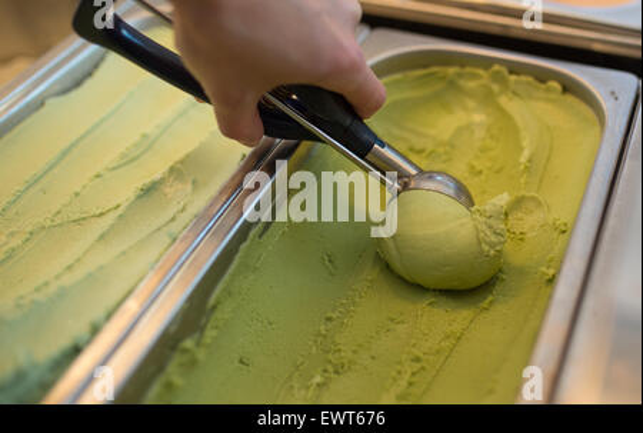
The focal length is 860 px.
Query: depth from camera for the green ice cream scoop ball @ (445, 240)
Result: 0.387 m
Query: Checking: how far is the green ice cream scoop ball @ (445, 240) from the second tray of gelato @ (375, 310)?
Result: 0.046 m
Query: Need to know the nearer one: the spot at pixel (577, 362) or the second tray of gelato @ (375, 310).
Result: the spot at pixel (577, 362)
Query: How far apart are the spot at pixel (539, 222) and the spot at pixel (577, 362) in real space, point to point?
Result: 0.099 m
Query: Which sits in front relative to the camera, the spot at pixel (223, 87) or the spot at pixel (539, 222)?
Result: the spot at pixel (223, 87)
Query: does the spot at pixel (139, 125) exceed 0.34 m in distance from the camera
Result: yes
